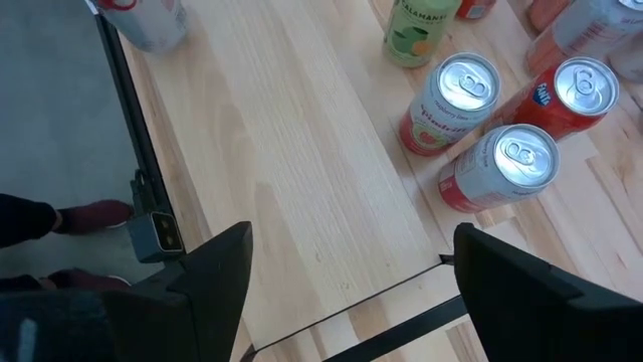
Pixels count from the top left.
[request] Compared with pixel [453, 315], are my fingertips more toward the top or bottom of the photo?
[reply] The fingertips are nearer the top of the photo than pixel [453, 315].
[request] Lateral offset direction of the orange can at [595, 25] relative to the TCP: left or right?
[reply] Should be right.
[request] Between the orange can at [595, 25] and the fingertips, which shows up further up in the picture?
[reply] The orange can at [595, 25] is further up in the picture.
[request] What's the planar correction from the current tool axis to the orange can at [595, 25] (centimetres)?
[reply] It's 25.1 centimetres right and 8.9 centimetres up.
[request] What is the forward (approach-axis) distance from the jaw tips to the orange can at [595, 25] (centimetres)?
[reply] 25.1 centimetres from the fingertips.
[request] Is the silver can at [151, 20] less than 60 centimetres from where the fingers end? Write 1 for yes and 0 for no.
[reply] 1
